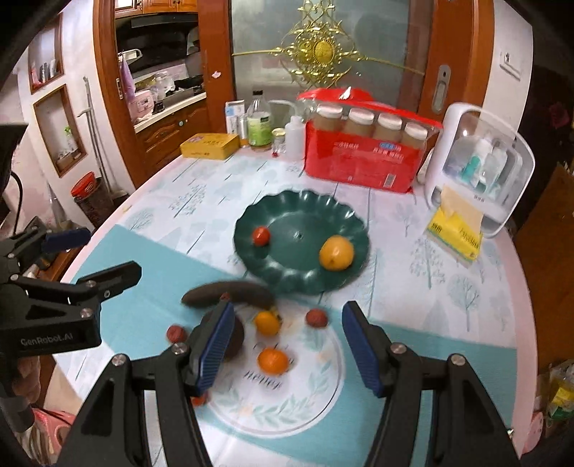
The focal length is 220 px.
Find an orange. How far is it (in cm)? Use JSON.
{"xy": [337, 252], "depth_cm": 32.8}
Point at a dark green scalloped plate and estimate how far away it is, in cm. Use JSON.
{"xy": [287, 201], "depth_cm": 45.6}
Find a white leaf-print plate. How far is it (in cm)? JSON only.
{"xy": [308, 402], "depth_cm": 23.2}
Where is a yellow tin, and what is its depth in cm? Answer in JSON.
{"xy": [210, 145], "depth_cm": 59.2}
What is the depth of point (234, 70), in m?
0.548
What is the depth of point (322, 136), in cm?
43.0
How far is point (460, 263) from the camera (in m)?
0.368
